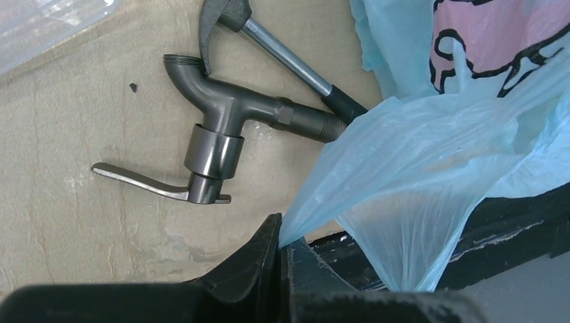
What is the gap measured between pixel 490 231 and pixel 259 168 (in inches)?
9.61

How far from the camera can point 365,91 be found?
8.55 inches

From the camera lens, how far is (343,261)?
26.2 centimetres

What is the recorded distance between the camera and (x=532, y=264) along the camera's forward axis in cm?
34.2

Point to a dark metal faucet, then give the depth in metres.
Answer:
(225, 130), 0.177 metres

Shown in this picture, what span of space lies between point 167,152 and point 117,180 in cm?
3.4

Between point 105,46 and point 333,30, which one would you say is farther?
point 333,30

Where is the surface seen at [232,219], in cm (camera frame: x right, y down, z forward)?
(-3.6, 4.0, 22.3)

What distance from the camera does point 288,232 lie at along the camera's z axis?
115 millimetres

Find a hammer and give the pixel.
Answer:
[277,50]

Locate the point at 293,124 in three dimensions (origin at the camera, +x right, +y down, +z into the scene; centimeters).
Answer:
(0.5, -2.2, 19.1)

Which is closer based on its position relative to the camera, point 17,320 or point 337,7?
point 17,320

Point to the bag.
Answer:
(442, 136)

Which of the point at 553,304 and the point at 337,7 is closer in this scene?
the point at 337,7

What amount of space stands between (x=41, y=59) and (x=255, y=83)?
0.11m

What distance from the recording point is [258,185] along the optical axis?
0.721 ft

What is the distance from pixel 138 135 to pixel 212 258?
0.10 metres

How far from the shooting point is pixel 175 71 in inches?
6.53

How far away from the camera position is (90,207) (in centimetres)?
19.4

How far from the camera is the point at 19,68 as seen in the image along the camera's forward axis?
16.2 centimetres
